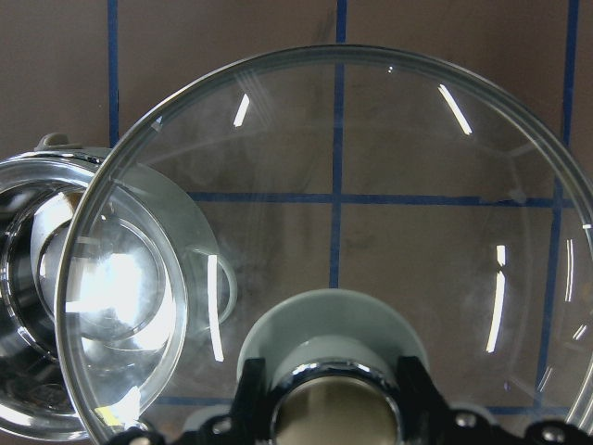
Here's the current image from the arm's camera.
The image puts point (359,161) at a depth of 447 millimeters.
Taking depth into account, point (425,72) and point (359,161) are 262 millimeters apart.
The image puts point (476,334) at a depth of 469 millimeters.
